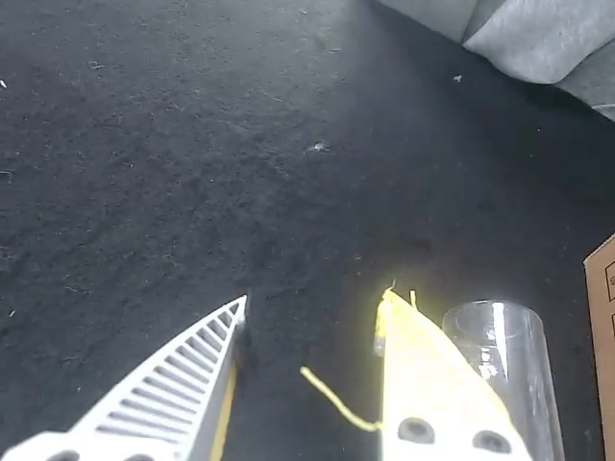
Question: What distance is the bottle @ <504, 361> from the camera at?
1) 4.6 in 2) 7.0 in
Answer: 2

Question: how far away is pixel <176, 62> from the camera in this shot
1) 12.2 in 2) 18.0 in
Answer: 1

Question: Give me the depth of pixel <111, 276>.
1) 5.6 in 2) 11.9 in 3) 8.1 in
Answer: 3

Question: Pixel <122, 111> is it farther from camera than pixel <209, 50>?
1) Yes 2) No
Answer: 2

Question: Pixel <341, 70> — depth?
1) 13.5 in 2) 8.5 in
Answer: 1

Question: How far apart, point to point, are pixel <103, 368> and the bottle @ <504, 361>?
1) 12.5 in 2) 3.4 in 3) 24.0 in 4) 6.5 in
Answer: 4

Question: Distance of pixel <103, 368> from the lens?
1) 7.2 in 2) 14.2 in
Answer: 1

